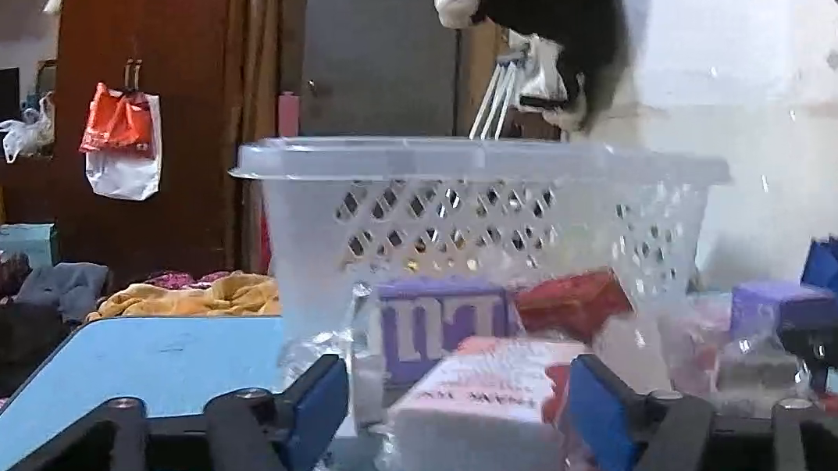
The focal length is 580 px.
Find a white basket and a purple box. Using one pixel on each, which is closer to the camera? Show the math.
White basket: at (372, 210), depth ≈ 26.9 cm
Purple box: at (425, 315), depth ≈ 23.4 cm
Compare the depths: 23.4 < 26.9
Closer: purple box
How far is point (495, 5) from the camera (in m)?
1.297
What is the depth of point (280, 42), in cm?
259.4
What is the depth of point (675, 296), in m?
0.337
